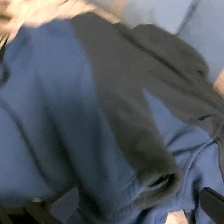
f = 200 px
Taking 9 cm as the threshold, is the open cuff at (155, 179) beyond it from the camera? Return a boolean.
true
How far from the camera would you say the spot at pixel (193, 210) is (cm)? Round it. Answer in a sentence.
The spot at pixel (193, 210) has a depth from the camera of 23 cm.
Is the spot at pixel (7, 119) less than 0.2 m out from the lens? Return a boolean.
false
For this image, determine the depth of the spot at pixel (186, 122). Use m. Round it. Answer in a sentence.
The range from the camera to the spot at pixel (186, 122) is 0.32 m.
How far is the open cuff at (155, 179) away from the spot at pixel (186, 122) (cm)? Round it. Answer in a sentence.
From the open cuff at (155, 179) to the spot at pixel (186, 122) it is 14 cm.
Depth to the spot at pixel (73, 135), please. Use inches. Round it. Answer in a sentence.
Relative to the camera, the spot at pixel (73, 135) sits at a depth of 11 in.
